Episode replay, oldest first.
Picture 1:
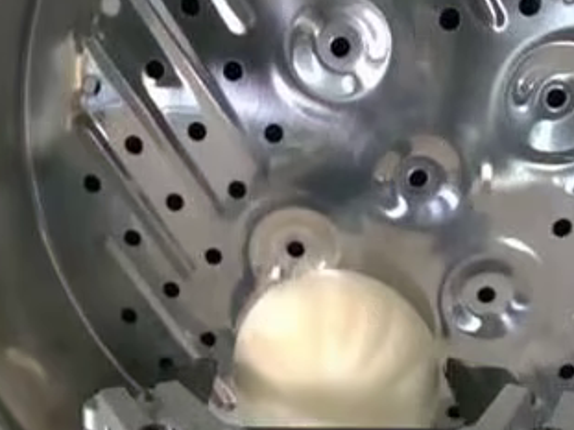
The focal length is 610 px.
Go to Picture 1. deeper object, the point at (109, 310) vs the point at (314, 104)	point at (109, 310)
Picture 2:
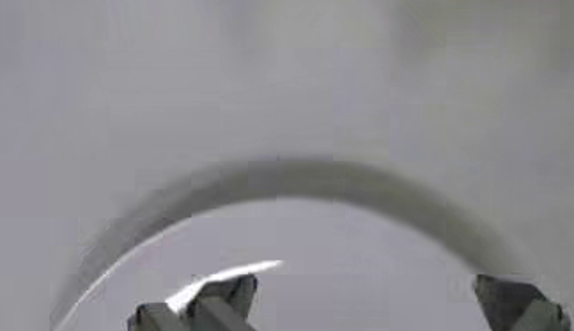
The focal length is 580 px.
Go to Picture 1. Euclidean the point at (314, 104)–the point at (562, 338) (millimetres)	128
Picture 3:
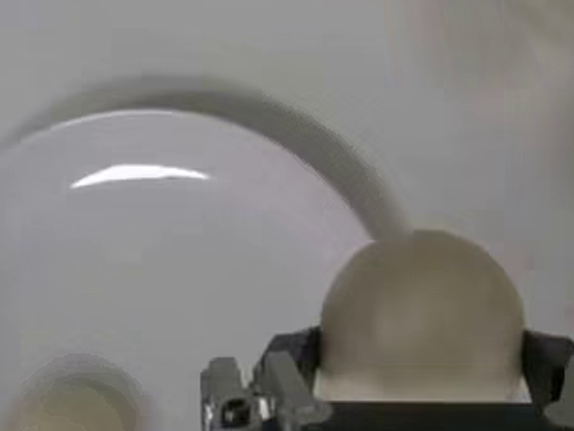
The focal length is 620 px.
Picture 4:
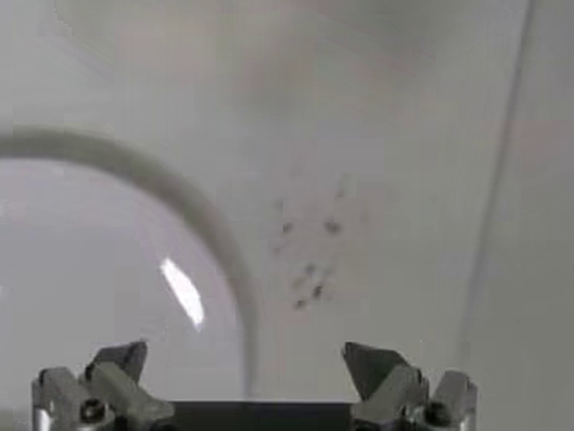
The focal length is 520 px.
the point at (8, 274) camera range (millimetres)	359
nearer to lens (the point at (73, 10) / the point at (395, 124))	point at (73, 10)
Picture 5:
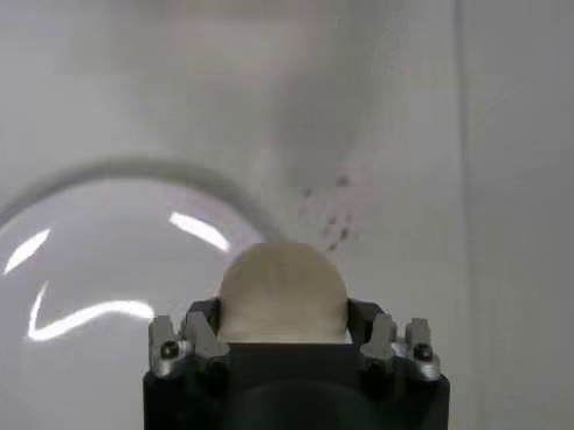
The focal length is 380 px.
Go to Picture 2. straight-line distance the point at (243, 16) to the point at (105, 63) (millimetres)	91
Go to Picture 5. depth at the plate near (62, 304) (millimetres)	343
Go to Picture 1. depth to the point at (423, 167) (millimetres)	210
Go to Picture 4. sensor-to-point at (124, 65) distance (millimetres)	388
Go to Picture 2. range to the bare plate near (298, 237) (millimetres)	352
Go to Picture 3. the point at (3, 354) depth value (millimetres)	452
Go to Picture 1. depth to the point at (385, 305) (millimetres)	206
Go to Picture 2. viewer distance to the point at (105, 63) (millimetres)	373
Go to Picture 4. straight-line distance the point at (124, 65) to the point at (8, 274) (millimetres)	179
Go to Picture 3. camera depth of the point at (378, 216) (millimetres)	426
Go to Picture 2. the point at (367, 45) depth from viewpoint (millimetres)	364
